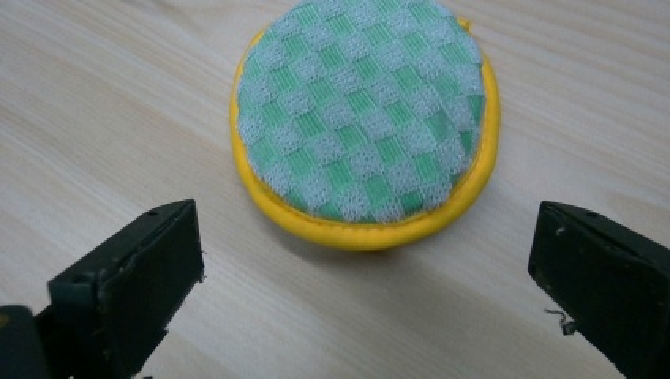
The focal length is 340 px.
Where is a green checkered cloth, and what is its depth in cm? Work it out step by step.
Position in the image: (361, 98)
Edge pixels: (240, 112), (482, 112)
Size in the image = 482 - 240 = 242 px
Actual size ≈ 9.5 cm
Distance from the camera = focal length * actual size / size in the image = 340 * 9.5 / 242 = 13.3 cm
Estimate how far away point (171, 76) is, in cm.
18.2
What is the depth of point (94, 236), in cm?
16.4
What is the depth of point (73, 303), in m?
0.055
